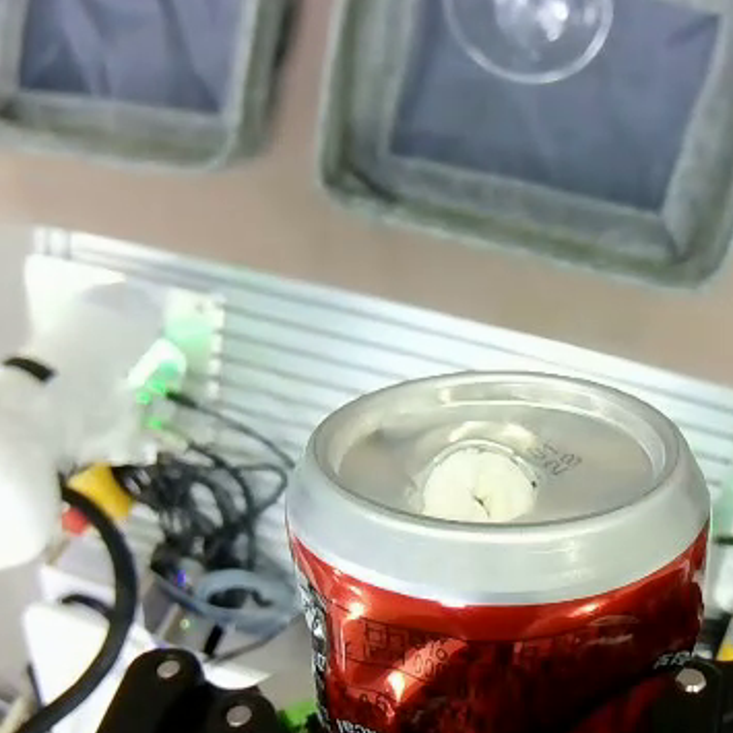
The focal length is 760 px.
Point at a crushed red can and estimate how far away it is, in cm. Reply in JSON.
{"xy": [496, 616], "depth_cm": 9.6}
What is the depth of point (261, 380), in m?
0.810
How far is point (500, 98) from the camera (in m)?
0.514
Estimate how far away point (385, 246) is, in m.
0.582
